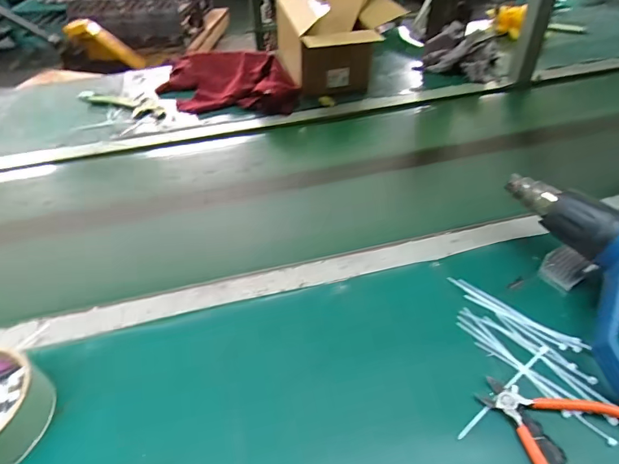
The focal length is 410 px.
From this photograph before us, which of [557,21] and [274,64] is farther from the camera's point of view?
[557,21]

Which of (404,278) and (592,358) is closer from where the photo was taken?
(592,358)

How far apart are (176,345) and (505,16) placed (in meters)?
1.215

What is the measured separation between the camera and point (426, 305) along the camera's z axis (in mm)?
505

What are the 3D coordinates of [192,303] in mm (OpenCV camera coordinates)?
(-149, 92, 524)

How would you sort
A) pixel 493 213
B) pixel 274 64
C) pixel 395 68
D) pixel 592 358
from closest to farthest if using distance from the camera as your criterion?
pixel 592 358 < pixel 493 213 < pixel 274 64 < pixel 395 68

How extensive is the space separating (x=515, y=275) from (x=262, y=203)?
0.504m

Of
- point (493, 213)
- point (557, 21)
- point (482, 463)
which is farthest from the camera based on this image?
point (557, 21)

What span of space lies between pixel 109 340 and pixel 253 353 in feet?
0.565

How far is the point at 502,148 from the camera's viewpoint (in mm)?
792

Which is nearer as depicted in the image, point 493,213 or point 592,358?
point 592,358

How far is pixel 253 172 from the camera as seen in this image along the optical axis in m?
0.761

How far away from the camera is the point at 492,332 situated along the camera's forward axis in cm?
47.4

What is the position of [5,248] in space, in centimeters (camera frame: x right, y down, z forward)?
(-52.5, 2.8, 71.0)

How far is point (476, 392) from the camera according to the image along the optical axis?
1.386 ft

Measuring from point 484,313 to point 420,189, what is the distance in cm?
28.6

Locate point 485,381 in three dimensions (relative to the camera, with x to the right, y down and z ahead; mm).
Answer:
(183, 156, 428)

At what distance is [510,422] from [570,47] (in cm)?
107.8

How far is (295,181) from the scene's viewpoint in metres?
0.845

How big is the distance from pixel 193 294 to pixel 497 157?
617 millimetres

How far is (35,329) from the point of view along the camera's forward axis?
506 mm

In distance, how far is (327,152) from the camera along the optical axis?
839 mm

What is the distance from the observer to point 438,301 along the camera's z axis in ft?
1.662
